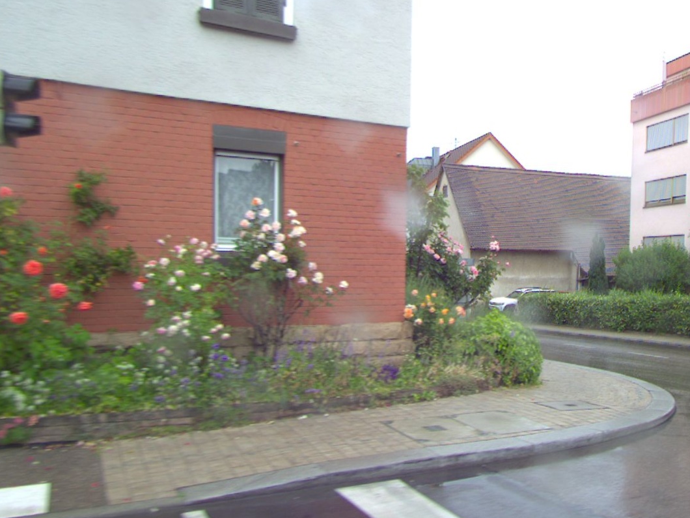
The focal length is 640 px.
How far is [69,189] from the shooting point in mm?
7480

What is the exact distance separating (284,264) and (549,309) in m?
23.7

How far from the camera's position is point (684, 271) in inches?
1066

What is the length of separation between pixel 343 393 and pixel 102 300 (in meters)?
2.98

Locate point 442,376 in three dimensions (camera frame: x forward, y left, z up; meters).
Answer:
(7.89, -1.23, -1.41)

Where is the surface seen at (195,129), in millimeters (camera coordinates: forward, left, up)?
(8081, 1758, 1481)

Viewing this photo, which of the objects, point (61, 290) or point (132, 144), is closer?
point (61, 290)

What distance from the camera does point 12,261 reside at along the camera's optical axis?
20.5ft

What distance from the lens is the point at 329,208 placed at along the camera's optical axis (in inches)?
342

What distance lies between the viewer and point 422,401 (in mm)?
7431

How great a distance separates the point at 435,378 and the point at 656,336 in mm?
17497

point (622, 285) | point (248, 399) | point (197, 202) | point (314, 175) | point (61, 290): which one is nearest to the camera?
point (61, 290)

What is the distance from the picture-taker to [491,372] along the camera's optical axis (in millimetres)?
8802

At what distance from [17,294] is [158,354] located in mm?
1394

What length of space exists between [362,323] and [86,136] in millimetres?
3949

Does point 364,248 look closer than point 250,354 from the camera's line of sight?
No

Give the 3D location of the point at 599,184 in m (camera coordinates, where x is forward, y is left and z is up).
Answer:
(43.92, -18.06, 5.08)

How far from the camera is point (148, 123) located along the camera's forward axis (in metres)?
7.89

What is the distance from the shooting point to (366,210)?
29.2ft

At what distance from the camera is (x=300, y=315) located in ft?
28.1

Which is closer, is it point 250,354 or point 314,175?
point 250,354

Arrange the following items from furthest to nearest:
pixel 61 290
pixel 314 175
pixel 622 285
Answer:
pixel 622 285, pixel 314 175, pixel 61 290

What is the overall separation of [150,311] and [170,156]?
2.15m
